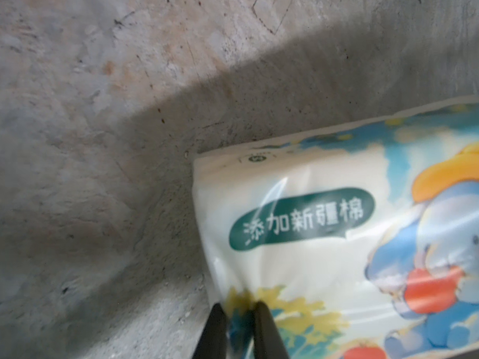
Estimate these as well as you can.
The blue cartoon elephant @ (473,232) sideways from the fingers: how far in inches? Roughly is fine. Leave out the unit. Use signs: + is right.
3

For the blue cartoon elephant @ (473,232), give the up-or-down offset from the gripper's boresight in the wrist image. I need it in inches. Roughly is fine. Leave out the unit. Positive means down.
-1

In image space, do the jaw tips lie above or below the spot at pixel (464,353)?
above

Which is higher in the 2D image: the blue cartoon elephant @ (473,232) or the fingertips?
the blue cartoon elephant @ (473,232)

